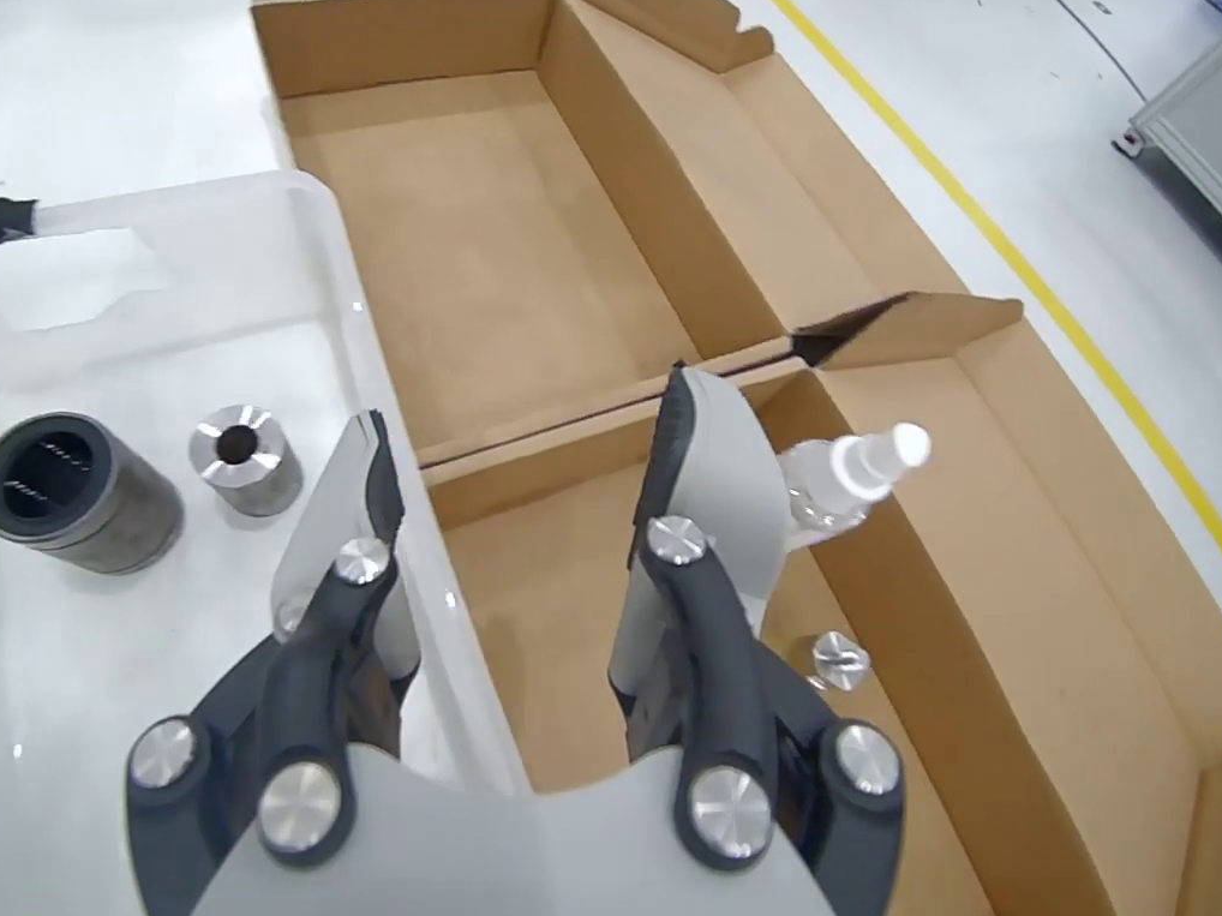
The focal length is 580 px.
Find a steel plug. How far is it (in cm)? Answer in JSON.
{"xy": [249, 461], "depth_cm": 24.8}
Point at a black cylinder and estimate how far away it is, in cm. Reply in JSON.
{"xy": [81, 512], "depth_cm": 21.0}
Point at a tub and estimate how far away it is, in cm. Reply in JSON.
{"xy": [341, 246], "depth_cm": 24.6}
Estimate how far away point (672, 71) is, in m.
0.446
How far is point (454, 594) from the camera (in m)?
0.194
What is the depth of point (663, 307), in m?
0.380
